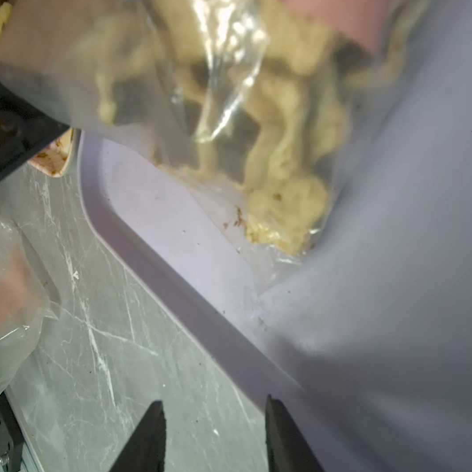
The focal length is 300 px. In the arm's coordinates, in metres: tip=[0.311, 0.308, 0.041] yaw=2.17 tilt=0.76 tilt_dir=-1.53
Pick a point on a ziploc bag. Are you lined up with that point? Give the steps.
Ziploc bag: pixel (247, 90)
Going straight down, the gripper lands at: (244, 395)
Error right in the picture ≈ 0.016 m
Error up in the picture ≈ 0.087 m
Picture right, in the arm's axes = (cos(yaw), sin(yaw)) = (cos(2.17), sin(2.17)) = (-0.564, 0.826)
Picture up, in the arm's axes = (-sin(yaw), cos(yaw)) = (-0.826, -0.564)
Move = error right * picture right + error up * picture up = 0.016 * (-0.564, 0.826) + 0.087 * (-0.826, -0.564) = (-0.081, -0.036) m
New position = tip + move = (0.311, 0.308) + (-0.081, -0.036) = (0.230, 0.272) m
Distance to move = sqrt((-0.081)^2 + (-0.036)^2) = 0.089 m
Lined up (within 0.02 m)? 0.089 >= 0.02, so no
